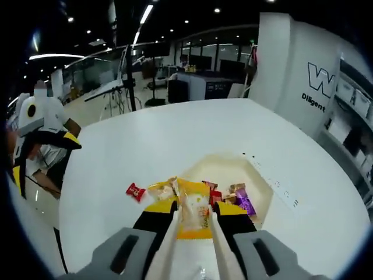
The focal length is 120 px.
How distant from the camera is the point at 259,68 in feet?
5.974

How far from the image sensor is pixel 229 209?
8.5 centimetres

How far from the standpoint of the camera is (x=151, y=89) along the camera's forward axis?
3789 millimetres

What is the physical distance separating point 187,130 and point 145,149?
0.174 m

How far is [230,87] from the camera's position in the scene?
2.143 m

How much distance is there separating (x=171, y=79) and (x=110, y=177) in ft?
9.842

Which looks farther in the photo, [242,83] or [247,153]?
[242,83]

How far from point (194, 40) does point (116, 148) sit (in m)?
5.490

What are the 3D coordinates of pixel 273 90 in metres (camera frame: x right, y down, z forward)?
(1.484, -1.031, 1.787)

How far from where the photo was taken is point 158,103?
2.704 m

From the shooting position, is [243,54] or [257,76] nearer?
[257,76]

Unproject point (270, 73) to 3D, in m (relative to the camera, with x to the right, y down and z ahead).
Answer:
(1.439, -1.357, 1.672)

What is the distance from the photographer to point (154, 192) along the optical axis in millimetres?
254

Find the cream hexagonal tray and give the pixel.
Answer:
[256, 185]

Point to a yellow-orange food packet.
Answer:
[194,217]

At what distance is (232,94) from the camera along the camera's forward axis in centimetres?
224.9

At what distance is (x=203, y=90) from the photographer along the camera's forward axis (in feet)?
6.682

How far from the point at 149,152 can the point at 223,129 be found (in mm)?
296

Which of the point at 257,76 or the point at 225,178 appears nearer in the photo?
the point at 225,178
